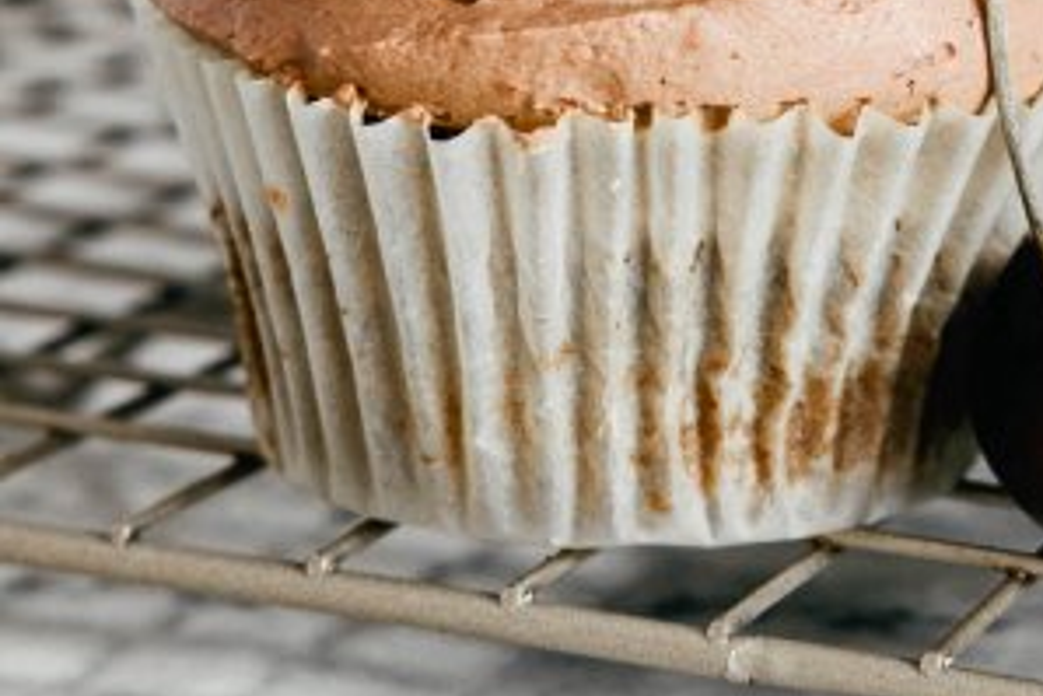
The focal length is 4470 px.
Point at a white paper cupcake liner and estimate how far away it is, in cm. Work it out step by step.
Pixel: (607, 302)
Edges: (236, 295), (992, 274)
Size in pixels = sqrt((992 - 236)**2 + (295 - 274)**2) = 756 px
Actual size ~ 5.4 cm
Depth = focal length * actual size / size in pixels = 4470 * 5.4 / 756 = 31.9 cm
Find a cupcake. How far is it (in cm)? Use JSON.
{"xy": [621, 57], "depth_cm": 30.3}
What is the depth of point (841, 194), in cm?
31.1
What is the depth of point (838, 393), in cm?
32.1
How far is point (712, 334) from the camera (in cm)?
31.7
